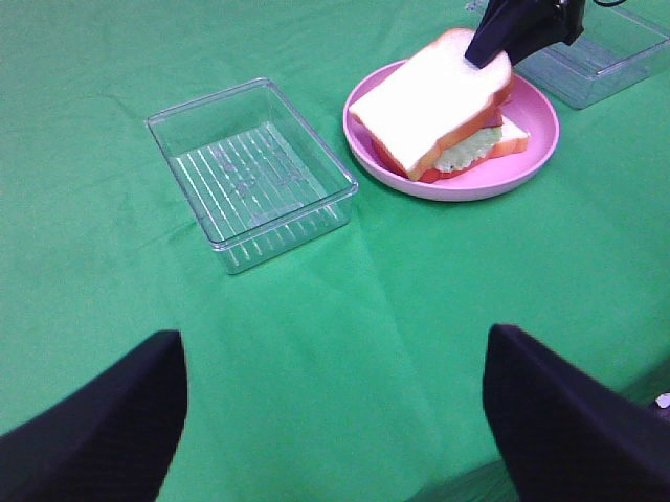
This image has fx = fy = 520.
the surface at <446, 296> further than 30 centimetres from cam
yes

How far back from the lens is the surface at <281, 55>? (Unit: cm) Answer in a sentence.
The range from the camera to the surface at <281, 55> is 65.7 centimetres.

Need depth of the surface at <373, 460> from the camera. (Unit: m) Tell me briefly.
The surface at <373, 460> sits 0.338 metres from the camera.

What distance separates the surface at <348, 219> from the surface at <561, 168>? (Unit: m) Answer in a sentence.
In the real scene, the surface at <348, 219> and the surface at <561, 168> are separated by 0.219 metres, point to point.

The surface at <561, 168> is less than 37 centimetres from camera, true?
no

